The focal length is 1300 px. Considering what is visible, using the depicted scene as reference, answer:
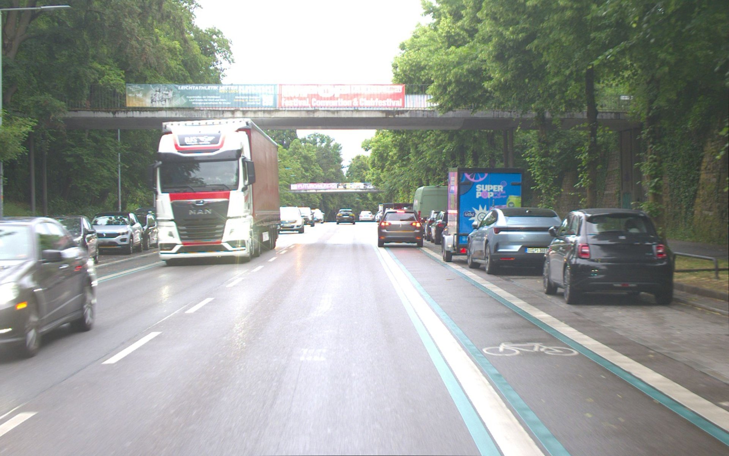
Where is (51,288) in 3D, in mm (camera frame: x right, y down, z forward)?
(-3287, 686, 13777)

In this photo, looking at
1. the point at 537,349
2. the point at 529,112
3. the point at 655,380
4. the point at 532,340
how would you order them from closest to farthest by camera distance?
the point at 655,380, the point at 537,349, the point at 532,340, the point at 529,112

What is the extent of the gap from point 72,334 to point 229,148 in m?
20.6

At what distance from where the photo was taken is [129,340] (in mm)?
15054

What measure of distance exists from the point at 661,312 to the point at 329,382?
30.2ft

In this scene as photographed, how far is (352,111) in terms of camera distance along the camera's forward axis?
5146 cm

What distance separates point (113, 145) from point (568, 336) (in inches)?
1869

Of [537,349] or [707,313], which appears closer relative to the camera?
[537,349]

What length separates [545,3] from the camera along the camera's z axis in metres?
28.6

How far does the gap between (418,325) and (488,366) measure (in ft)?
14.5

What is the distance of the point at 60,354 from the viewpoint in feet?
45.2

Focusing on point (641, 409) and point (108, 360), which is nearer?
point (641, 409)

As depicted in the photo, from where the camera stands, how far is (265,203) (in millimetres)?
38552

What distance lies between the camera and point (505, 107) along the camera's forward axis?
45663 millimetres

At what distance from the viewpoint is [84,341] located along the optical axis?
1513 centimetres

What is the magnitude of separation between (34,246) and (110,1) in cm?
3082

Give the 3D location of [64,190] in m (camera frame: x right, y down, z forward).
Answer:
(-15.27, -1.64, 66.68)

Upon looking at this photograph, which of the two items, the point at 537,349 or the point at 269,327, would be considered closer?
the point at 537,349

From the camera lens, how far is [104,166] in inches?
2375

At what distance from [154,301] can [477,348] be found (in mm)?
8343

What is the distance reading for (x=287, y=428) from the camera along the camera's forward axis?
8948mm

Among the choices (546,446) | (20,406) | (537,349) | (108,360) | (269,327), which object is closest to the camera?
(546,446)

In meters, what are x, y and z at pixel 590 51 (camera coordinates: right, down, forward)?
(5.31, -3.95, 30.17)
